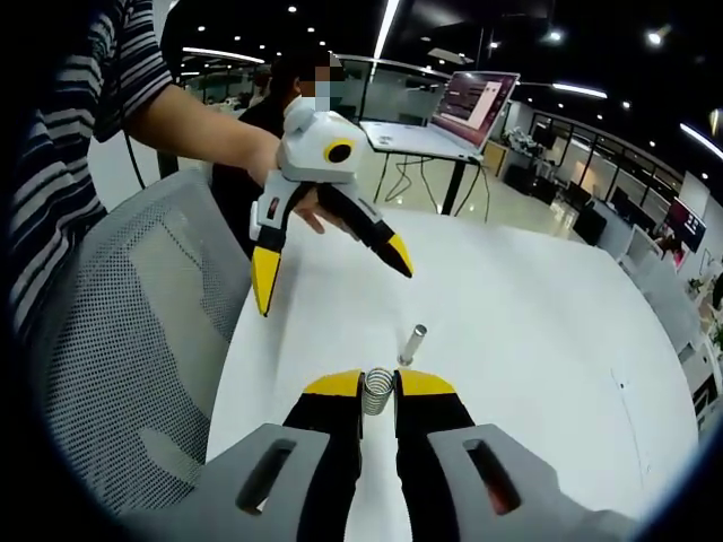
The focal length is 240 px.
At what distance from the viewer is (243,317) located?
249 millimetres

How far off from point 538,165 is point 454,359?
5510 millimetres

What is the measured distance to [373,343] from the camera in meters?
0.253

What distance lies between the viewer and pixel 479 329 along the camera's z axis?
28.6 cm

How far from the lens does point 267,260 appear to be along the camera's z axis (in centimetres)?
16.5

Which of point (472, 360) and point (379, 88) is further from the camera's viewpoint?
point (379, 88)

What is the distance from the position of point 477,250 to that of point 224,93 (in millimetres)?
6154

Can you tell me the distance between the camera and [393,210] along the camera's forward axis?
0.520 m

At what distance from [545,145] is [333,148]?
5.526 metres

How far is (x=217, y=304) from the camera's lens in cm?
24.2

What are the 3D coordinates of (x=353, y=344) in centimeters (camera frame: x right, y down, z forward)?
(-1.9, 8.3, 24.8)

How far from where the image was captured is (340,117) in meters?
0.192

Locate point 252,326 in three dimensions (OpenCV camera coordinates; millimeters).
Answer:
(-134, 68, 243)

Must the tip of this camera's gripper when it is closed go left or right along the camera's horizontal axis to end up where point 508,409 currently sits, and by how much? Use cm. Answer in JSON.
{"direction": "right", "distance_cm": 14.8}

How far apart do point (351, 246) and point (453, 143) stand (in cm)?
41.5

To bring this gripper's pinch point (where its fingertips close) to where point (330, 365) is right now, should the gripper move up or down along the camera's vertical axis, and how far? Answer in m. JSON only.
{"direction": "down", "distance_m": 0.037}

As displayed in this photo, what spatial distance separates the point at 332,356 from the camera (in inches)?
9.19

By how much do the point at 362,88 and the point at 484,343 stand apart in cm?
582.9

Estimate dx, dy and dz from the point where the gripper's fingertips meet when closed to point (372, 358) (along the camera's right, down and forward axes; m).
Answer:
(-0.002, 0.034, 0.112)

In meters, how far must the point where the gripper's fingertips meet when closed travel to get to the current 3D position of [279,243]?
0.121

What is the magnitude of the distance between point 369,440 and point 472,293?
0.850 feet

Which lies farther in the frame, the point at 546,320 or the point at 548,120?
the point at 548,120

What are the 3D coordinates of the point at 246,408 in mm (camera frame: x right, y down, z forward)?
(-114, 130, 171)

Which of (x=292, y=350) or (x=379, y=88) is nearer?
(x=292, y=350)

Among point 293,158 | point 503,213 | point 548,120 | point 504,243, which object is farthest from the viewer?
point 548,120

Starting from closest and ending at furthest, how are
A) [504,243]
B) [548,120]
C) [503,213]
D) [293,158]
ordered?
[293,158]
[504,243]
[503,213]
[548,120]

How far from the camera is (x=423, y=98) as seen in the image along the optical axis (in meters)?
4.447
